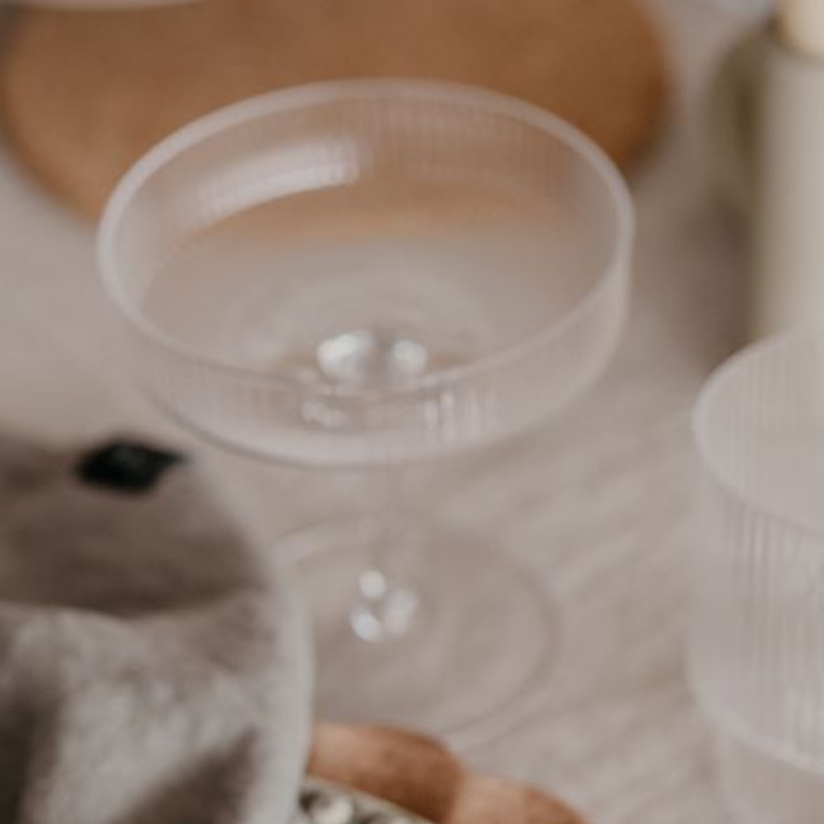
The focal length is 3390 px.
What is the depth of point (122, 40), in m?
0.966
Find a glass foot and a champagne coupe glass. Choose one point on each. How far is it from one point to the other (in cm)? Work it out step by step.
Glass foot: at (420, 627), depth: about 76.1 cm
Champagne coupe glass: at (380, 344), depth: about 74.0 cm
Offset across the image: about 6.3 cm
Depth offset = 76.1 - 74.0 = 2.1 cm
Straight-line distance = sqrt(offset across the image^2 + depth offset^2) = sqrt(6.3^2 + 2.1^2) = 6.6 cm
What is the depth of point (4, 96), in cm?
94.5
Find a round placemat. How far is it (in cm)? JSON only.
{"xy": [339, 33], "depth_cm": 95.3}
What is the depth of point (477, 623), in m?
0.758
